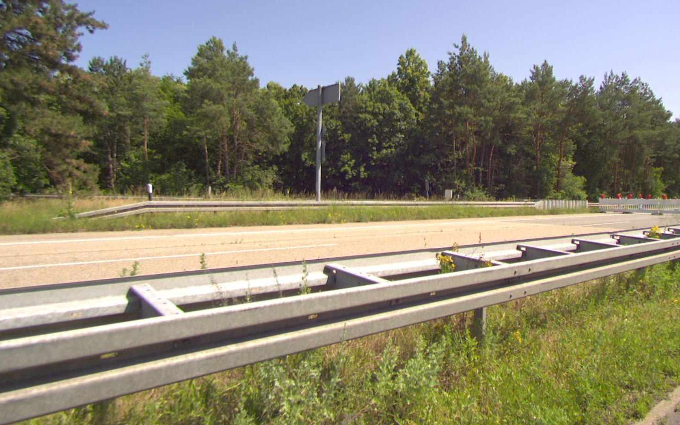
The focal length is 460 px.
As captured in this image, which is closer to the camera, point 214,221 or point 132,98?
point 214,221

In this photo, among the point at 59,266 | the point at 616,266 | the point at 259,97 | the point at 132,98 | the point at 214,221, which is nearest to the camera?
the point at 616,266

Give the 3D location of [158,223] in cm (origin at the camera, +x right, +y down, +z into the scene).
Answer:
(-531, 30, 1379)

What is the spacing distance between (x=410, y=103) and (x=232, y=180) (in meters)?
19.6

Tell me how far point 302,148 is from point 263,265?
141 ft

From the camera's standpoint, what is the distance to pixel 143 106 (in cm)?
4407

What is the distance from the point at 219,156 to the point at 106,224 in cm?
3599

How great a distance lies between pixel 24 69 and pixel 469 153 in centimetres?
4519

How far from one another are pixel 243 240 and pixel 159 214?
5.32 m

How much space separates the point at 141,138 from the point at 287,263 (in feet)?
162

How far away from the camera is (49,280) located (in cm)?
573

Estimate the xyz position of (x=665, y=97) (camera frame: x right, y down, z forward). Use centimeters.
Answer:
(4348, -1472, 5933)

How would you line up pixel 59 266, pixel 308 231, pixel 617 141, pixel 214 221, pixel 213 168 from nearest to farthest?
pixel 59 266, pixel 308 231, pixel 214 221, pixel 213 168, pixel 617 141

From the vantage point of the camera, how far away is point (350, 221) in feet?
59.4

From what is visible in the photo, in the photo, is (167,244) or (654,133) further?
(654,133)

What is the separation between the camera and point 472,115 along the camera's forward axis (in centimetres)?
4021

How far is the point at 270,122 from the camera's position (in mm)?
40377

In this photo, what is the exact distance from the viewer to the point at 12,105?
1917cm

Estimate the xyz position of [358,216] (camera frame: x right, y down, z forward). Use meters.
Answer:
(0.74, 0.13, 18.52)

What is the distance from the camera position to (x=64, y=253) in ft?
26.8

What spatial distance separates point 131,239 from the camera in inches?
417

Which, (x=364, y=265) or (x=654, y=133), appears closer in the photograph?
(x=364, y=265)

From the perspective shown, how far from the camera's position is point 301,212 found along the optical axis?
17075 millimetres
